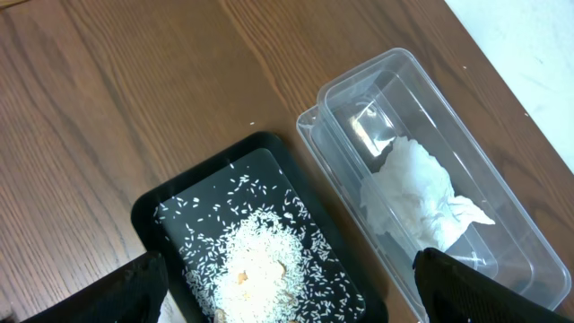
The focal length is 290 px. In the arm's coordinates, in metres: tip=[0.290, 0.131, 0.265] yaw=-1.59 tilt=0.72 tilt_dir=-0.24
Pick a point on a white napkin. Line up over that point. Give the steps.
White napkin: pixel (435, 214)
Spot straight below the gripper: (244, 241)
Offset right in the picture ≈ 0.234 m
Offset up in the picture ≈ 0.035 m
Picture right, in the arm's axes = (cos(yaw), sin(yaw)) = (cos(-1.59), sin(-1.59)) = (-0.019, -1.000)
Picture up, in the arm's axes = (-sin(yaw), cos(yaw)) = (1.000, -0.019)
Move = offset right * picture right + offset up * picture up = 0.234 * (-0.019, -1.000) + 0.035 * (1.000, -0.019) = (0.031, -0.235) m
New position = tip + move = (0.290, 0.131) + (0.031, -0.235) = (0.321, -0.104) m
Distance to move = sqrt(0.031^2 + (-0.235)^2) = 0.237 m
Lined up before the move (within 0.02 m)? 0.237 >= 0.02, so no
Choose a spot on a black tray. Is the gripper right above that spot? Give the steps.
Black tray: pixel (270, 161)
Spot straight below the gripper: (244, 241)
Offset right in the picture ≈ 0.029 m
Offset up in the picture ≈ 0.103 m
Picture right, in the arm's axes = (cos(yaw), sin(yaw)) = (cos(-1.59), sin(-1.59)) = (-0.019, -1.000)
Picture up, in the arm's axes = (-sin(yaw), cos(yaw)) = (1.000, -0.019)
Move = offset right * picture right + offset up * picture up = 0.029 * (-0.019, -1.000) + 0.103 * (1.000, -0.019) = (0.102, -0.031) m
New position = tip + move = (0.290, 0.131) + (0.102, -0.031) = (0.392, 0.100) m
Distance to move = sqrt(0.102^2 + (-0.031)^2) = 0.107 m
Lined up (within 0.02 m)? 0.107 >= 0.02, so no
